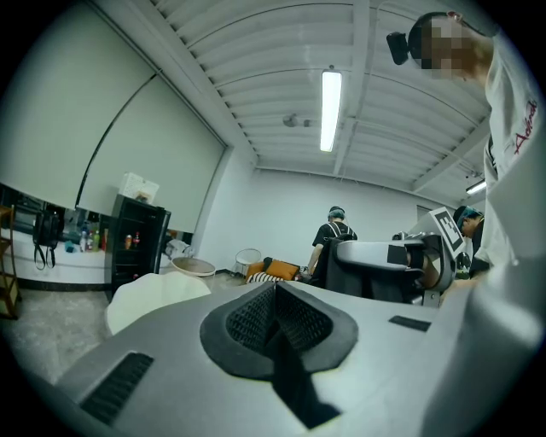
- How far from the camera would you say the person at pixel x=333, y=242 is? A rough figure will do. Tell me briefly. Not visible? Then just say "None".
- From the viewpoint of this photo, the person at pixel x=333, y=242 is 16 centimeters away.
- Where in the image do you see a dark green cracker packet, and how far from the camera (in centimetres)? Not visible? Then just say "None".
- None
